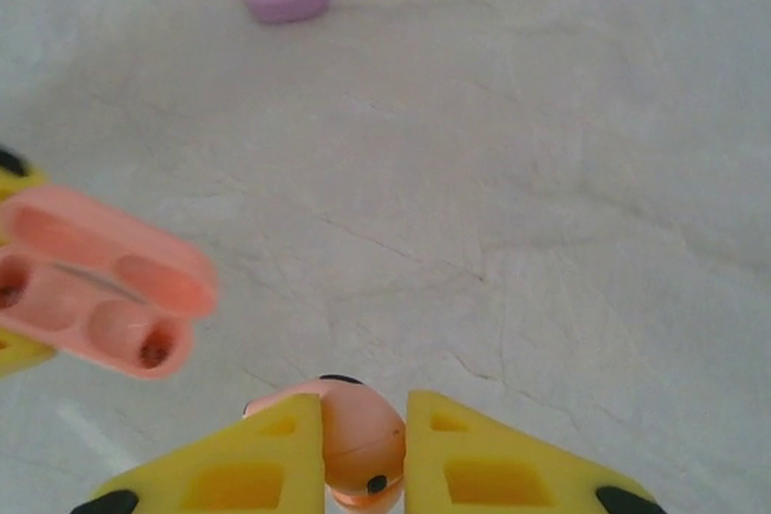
[request] Check whether the width of the salmon charging case is under 89 millimetres. Write 1 for yes and 0 for no.
[reply] 1
[request] Work out whether the salmon earbud or the salmon charging case is the more distant one.
[reply] The salmon charging case.
[request] Estimate, in the real 3D scene, the distance from the salmon charging case at (86, 279) to the salmon earbud at (365, 432). Roughly is fine.
[reply] 108 millimetres.
